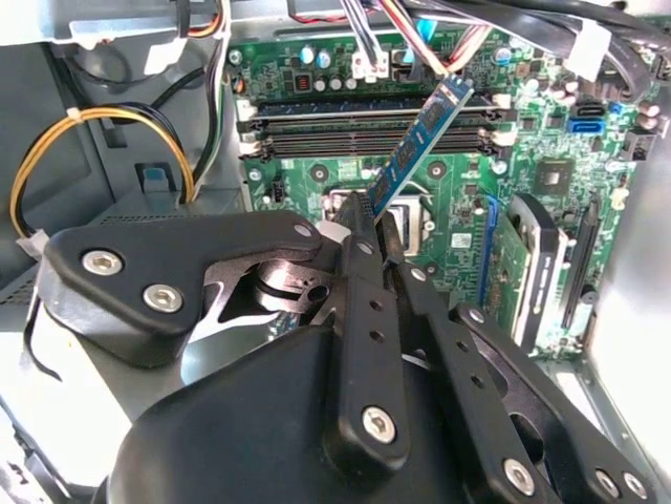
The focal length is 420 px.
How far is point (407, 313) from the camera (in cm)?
11.1
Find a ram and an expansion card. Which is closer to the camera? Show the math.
Ram: pixel (419, 142), depth ≈ 15.8 cm
Expansion card: pixel (535, 273), depth ≈ 21.4 cm
Comparison: 15.8 < 21.4
Closer to the camera: ram
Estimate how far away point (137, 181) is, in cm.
30.1
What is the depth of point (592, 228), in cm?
26.3
